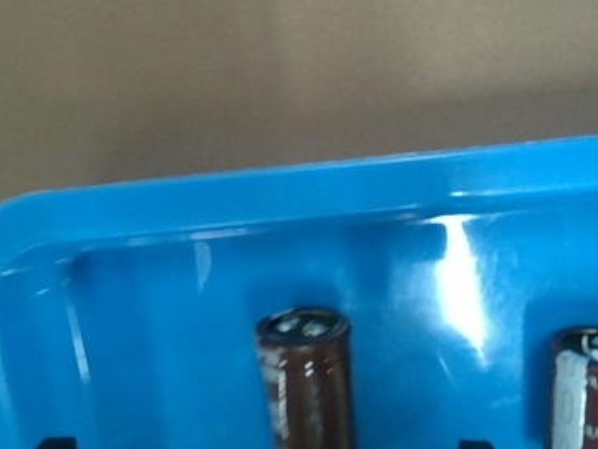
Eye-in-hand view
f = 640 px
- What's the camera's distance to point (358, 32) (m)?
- Roughly 0.187 meters.
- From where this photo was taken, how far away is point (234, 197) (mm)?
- It's about 168 millimeters away.
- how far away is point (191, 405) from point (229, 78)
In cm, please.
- That's roughly 10.9 centimeters.
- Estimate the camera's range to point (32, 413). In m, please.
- That's 0.197 meters.
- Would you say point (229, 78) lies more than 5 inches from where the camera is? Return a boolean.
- True
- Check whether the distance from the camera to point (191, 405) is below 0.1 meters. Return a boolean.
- False
